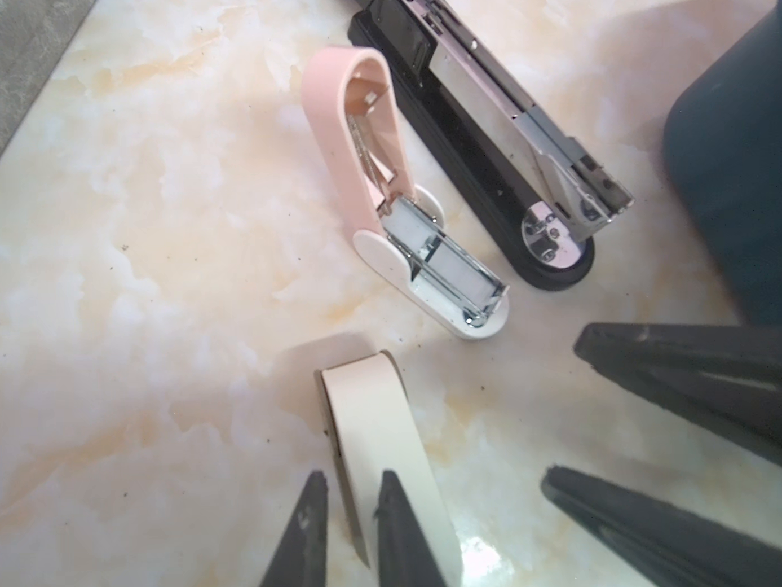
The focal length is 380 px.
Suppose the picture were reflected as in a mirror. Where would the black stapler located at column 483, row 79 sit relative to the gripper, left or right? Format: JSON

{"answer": "left"}

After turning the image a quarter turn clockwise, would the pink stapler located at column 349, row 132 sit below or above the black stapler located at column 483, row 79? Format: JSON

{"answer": "above"}

